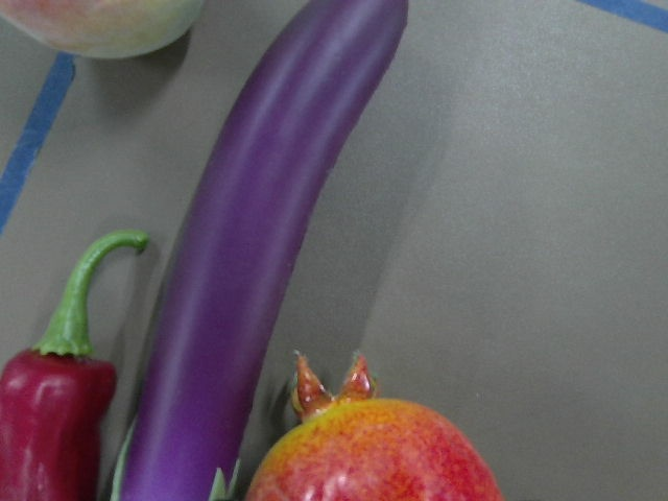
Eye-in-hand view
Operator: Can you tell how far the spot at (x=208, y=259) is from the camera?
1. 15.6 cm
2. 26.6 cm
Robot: 1. 15.6 cm
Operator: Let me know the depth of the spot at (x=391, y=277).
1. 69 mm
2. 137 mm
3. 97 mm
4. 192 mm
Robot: 4. 192 mm
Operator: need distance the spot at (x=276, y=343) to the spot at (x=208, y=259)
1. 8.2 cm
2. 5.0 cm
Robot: 2. 5.0 cm
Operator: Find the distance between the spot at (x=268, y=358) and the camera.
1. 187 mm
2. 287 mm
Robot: 1. 187 mm
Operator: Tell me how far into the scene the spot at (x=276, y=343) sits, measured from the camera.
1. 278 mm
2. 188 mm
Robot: 2. 188 mm
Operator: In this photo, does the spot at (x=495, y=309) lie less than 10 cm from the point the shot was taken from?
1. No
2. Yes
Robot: 1. No
